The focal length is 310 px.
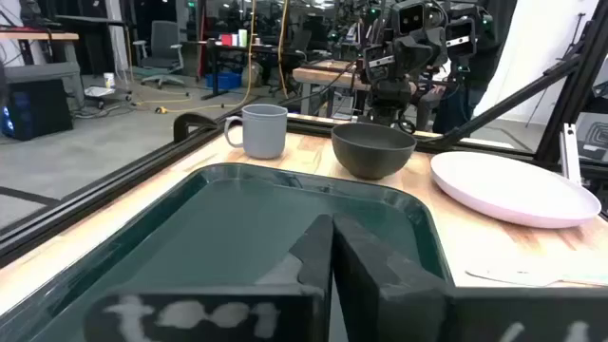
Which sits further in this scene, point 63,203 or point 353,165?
point 353,165

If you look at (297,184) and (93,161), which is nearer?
(297,184)

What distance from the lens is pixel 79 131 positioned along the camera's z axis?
3.021m

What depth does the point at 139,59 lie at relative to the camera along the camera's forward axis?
4.430 m

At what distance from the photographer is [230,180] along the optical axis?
0.506 meters

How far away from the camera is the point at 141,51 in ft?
14.535

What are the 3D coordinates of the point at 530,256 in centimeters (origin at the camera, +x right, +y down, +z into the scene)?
(29.1, 10.6, 39.5)

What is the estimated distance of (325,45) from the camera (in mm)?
4214

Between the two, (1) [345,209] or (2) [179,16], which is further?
(2) [179,16]

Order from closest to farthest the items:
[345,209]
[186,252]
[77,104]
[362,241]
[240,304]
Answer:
1. [240,304]
2. [362,241]
3. [186,252]
4. [345,209]
5. [77,104]

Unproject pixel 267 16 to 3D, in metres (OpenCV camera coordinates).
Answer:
(-0.553, -2.232, 4.334)

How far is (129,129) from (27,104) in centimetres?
80.9

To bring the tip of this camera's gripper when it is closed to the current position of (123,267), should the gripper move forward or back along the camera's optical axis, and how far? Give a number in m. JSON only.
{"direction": "forward", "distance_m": 0.205}

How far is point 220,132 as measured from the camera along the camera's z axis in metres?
0.730

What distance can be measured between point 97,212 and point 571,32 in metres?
5.058

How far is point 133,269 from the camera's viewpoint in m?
0.314

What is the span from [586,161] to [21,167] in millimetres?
3137

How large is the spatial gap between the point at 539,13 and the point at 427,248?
4.711 m

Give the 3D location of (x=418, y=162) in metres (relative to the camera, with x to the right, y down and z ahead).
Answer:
(0.243, -0.024, 0.667)

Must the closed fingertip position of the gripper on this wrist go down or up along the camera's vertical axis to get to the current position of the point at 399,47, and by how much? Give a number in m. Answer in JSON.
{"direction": "up", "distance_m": 0.229}

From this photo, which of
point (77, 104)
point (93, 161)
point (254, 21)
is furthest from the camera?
point (254, 21)

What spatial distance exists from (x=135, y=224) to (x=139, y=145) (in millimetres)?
2799

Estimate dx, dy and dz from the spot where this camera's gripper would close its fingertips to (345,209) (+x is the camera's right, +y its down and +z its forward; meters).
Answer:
(0.047, 0.033, 0.347)

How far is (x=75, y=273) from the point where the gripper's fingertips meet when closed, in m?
0.294

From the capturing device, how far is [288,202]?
0.461 meters

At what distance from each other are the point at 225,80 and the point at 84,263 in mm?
4846

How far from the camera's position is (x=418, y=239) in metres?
0.393
